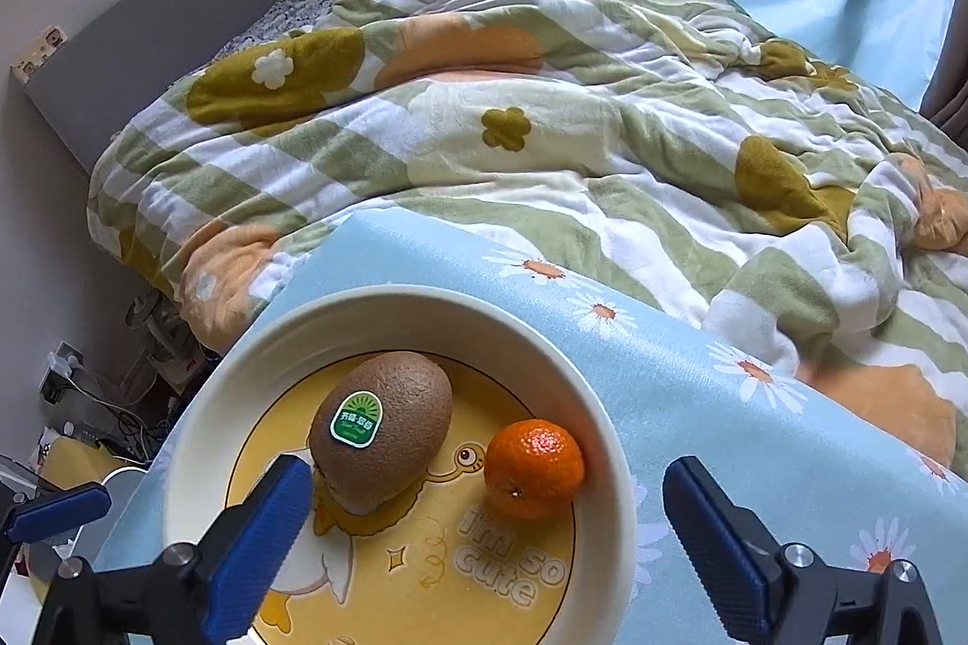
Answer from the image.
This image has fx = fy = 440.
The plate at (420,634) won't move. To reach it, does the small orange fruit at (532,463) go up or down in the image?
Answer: down
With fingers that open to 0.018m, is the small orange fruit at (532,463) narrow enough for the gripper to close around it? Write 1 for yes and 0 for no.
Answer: 0
